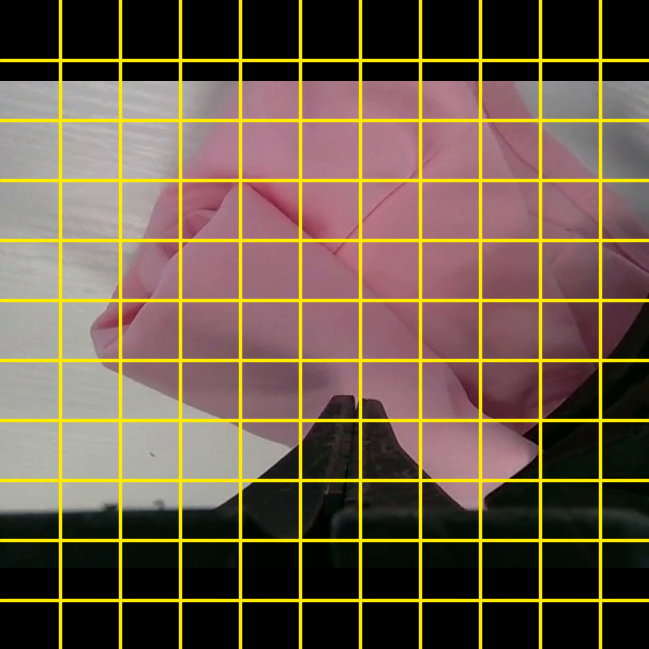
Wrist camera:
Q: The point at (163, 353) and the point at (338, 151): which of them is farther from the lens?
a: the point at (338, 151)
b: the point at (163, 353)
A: a
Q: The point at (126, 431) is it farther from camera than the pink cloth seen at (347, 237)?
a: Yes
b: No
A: a
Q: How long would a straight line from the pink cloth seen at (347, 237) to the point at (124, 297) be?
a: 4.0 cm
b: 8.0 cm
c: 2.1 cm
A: b
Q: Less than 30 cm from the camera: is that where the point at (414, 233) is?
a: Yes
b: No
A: a
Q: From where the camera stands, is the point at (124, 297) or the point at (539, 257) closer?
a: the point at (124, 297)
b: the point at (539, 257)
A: a
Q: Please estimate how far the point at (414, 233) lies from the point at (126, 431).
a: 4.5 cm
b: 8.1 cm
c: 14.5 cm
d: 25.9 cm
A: c
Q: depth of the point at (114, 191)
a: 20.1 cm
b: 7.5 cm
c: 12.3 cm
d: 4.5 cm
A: a
